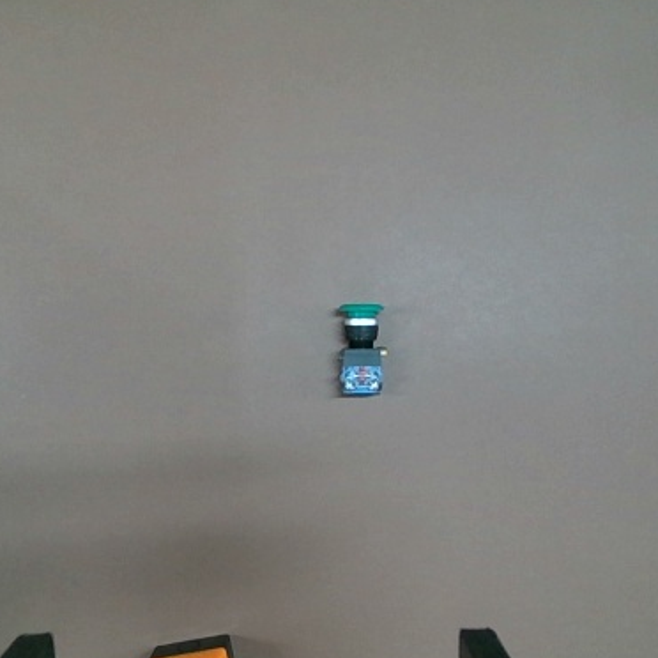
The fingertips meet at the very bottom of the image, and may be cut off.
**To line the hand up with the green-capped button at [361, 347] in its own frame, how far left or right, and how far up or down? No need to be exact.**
7 centimeters to the right / 5 centimeters up

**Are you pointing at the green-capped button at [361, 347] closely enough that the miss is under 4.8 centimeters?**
no

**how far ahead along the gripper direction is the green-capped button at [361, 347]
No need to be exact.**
about 44 centimeters

